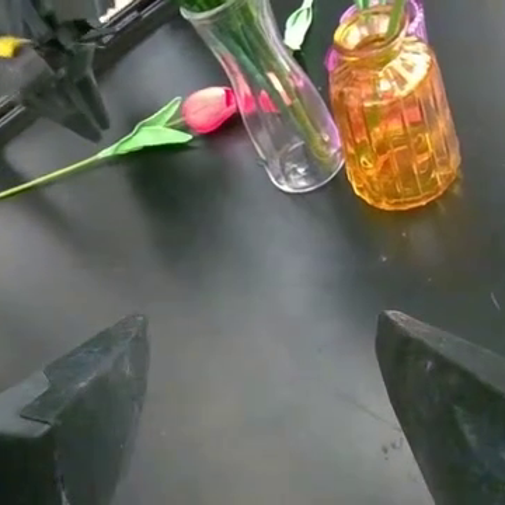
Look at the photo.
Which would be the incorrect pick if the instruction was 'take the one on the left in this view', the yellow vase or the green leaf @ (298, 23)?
the yellow vase
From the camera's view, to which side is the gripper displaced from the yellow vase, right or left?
left
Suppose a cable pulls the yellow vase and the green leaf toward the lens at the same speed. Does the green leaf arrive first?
no
